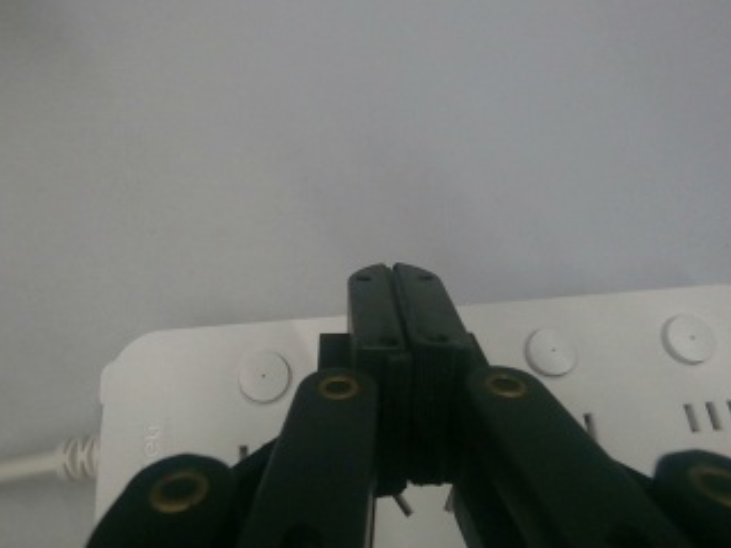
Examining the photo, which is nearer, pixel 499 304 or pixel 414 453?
pixel 414 453

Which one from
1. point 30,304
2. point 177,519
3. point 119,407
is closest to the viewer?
point 177,519

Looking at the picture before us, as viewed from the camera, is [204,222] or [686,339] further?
[204,222]

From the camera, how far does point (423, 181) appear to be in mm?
206

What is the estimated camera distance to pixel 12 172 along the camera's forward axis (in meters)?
0.195

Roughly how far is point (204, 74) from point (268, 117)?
0.126 ft

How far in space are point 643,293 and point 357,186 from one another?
4.26 inches

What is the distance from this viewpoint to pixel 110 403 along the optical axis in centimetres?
13.7

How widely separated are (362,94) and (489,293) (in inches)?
4.08

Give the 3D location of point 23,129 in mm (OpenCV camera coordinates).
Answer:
(-146, -62, 202)

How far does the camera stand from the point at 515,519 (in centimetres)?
5.7

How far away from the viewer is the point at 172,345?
14.4cm

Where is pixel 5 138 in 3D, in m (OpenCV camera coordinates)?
(-0.153, -0.058, 0.200)

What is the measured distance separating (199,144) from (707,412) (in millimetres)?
200

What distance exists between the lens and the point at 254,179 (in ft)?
0.660

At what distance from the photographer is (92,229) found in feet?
0.617

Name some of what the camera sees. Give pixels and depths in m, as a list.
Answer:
- strip (195, 382): 0.141 m

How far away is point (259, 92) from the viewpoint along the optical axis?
217 millimetres
